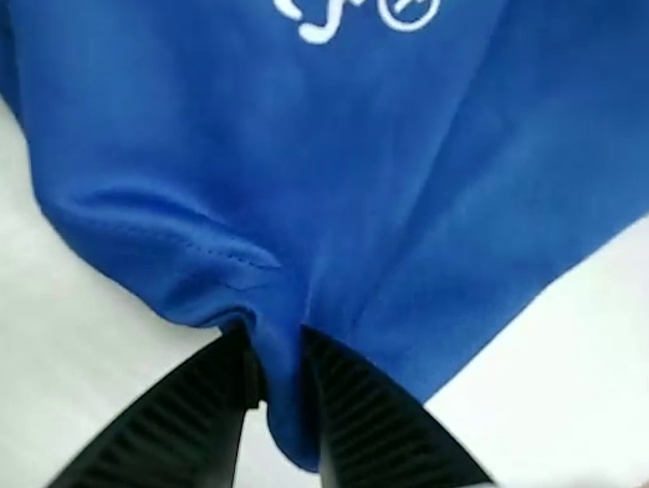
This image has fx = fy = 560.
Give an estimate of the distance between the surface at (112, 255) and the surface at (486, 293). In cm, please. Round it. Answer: approx 10 centimetres
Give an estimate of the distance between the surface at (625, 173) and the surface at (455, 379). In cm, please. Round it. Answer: approx 7 centimetres
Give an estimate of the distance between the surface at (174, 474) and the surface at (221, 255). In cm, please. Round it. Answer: approx 6 centimetres
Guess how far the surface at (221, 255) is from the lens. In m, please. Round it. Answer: Approximately 0.13 metres.
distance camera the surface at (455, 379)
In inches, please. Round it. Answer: Estimated at 7 inches.
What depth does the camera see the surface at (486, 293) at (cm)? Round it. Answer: Around 15 centimetres.
